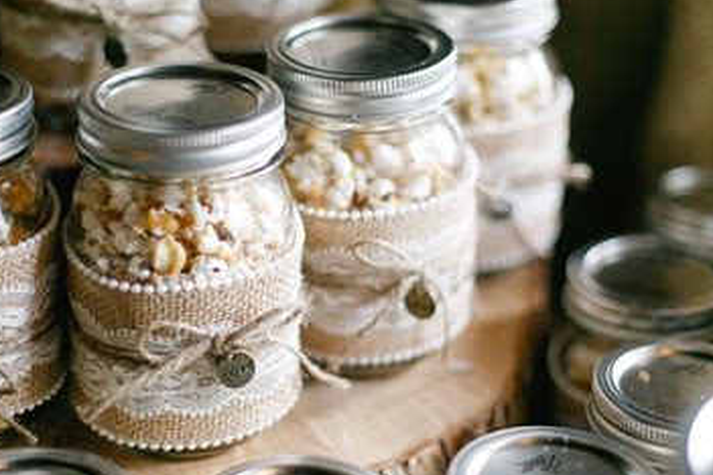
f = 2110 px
the burlap fabric strip at (185,356) longest visible dimension (centimetres) = 8.0
estimated 3D distance, the silver metal jar lid at (561,471) to the burlap fabric strip at (185,356) (centimetres) = 13.4
range to the silver metal jar lid at (561,471) (centimetres) = 71.1
